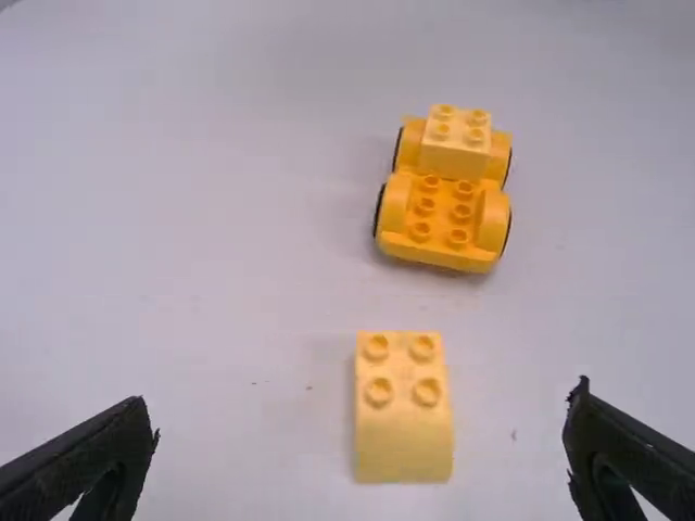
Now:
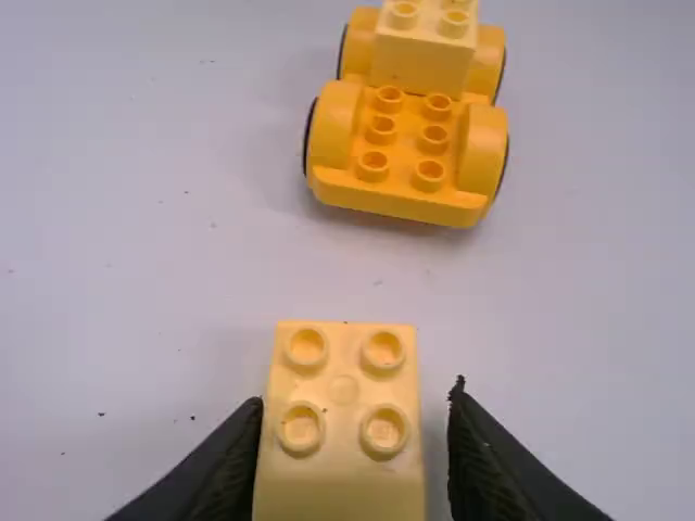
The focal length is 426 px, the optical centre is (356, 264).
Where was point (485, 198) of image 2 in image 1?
[495, 254]
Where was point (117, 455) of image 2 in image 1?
[263, 408]
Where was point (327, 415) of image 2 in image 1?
[393, 384]
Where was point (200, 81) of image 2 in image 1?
[293, 163]
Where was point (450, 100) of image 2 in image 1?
[472, 185]
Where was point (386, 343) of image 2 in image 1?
[424, 343]
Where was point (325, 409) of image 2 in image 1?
[391, 381]
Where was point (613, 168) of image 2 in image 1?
[594, 229]
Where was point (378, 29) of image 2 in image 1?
[424, 141]
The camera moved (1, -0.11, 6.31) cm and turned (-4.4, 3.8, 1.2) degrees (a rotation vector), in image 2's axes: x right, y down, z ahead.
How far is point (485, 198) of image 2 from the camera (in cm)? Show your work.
Match in image 1: (495, 254)
Lens distortion: small
With the camera's turn undone = (495, 254) rotated by (4.4, -3.8, -1.2) degrees = (464, 219)
Disparity in x = 464 - 485 = -21 px
Pixels from centre = 464 - 356 = 108 px
Depth = (focal length × move right - pixels from centre × move ahead) / disparity = (426 × 1 - 108 × 6.31) / (-21) = (426 - 681.48) / (-21) = -255.48 / (-21) = 12.2 cm
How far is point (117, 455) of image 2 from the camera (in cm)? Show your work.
Match in image 1: (263, 408)
Lens distortion: small
With the camera's turn undone = (263, 408) rotated by (4.4, -3.8, -1.2) degrees = (238, 377)
Disparity in x = 238 - 117 = 121 px
Pixels from centre = 238 - 356 = -118 px
Depth = (focal length × move right - pixels from centre × move ahead) / disparity = (426 × 1 - (-118) × 6.31) / 121 = (426 - (-744.58)) / 121 = 1170.58 / 121 = 9.7 cm
